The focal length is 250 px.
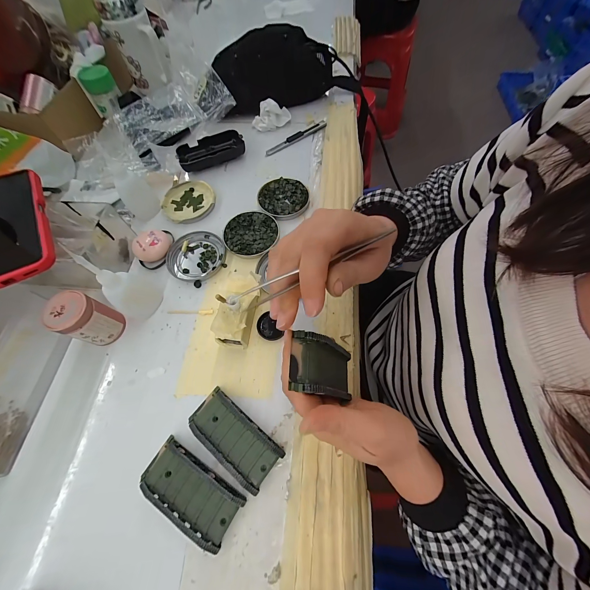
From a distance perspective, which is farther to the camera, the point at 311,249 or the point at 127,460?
the point at 127,460

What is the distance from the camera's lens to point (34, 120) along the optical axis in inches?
14.91

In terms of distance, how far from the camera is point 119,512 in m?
0.237

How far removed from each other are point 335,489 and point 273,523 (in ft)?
0.208

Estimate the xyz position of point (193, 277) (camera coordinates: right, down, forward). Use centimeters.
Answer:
(-13.7, -2.4, 33.7)

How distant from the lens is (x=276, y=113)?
45.4cm

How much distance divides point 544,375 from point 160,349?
0.347 metres

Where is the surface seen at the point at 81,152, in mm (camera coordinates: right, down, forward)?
(-380, -253, 444)

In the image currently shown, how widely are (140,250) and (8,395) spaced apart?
0.704 ft

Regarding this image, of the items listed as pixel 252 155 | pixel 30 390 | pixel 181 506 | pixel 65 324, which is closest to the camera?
pixel 181 506

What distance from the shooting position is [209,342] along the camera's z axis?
297 mm

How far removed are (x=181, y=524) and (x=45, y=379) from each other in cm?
22.8

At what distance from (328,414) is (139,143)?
20.20 inches

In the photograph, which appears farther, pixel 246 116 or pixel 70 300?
pixel 246 116

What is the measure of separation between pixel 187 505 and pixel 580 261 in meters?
0.346

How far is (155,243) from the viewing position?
1.109 feet

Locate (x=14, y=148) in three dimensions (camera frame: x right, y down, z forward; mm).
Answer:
(-386, -202, 344)

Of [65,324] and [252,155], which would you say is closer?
[65,324]

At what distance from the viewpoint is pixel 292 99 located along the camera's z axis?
54.8 cm

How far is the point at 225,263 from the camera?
34.6 centimetres

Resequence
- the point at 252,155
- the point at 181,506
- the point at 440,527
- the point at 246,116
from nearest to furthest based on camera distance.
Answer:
the point at 440,527 < the point at 181,506 < the point at 252,155 < the point at 246,116

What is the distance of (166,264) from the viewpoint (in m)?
0.341

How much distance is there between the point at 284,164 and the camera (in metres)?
0.428
